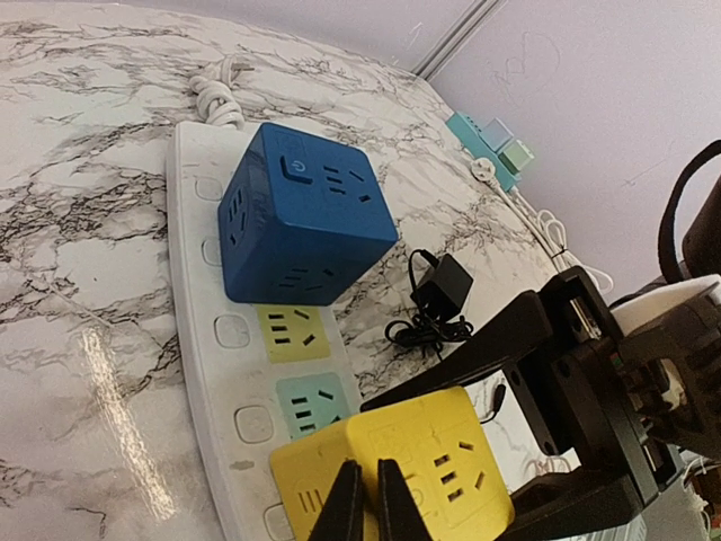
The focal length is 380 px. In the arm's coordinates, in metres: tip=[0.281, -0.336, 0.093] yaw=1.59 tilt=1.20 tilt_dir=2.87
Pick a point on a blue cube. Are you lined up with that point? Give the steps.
Blue cube: pixel (297, 213)
Going straight down, the gripper lands at: (309, 487)
Gap right in the image ≈ -0.028 m
Gap up in the image ≈ 0.088 m
Image right, in the arm's axes = (cos(yaw), sin(yaw)) = (cos(1.59), sin(1.59)) = (-0.019, 1.000)
Image up, in the arm's axes = (-sin(yaw), cos(yaw)) = (-1.000, -0.019)
Move = gap right * image right + gap up * image up = -0.028 * (-0.019, 1.000) + 0.088 * (-1.000, -0.019) = (-0.087, -0.030) m
Goal = tip + move = (0.281, -0.336) + (-0.087, -0.030) = (0.194, -0.366) m
Distance to move = sqrt((-0.087)^2 + (-0.030)^2) = 0.092 m
Lined up (within 0.02 m)? 0.092 >= 0.02, so no
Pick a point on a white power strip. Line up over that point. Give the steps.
White power strip: pixel (198, 303)
Going straight down, the gripper lands at: (309, 487)
Gap right in the image ≈ -0.048 m
Gap up in the image ≈ 0.072 m
Image right, in the arm's axes = (cos(yaw), sin(yaw)) = (cos(1.59), sin(1.59)) = (-0.019, 1.000)
Image up, in the arm's axes = (-sin(yaw), cos(yaw)) = (-1.000, -0.019)
Move = gap right * image right + gap up * image up = -0.048 * (-0.019, 1.000) + 0.072 * (-1.000, -0.019) = (-0.071, -0.049) m
Goal = tip + move = (0.281, -0.336) + (-0.071, -0.049) = (0.210, -0.385) m
Distance to move = sqrt((-0.071)^2 + (-0.049)^2) = 0.086 m
Lined up to begin with (within 0.02 m)? 0.086 >= 0.02, so no
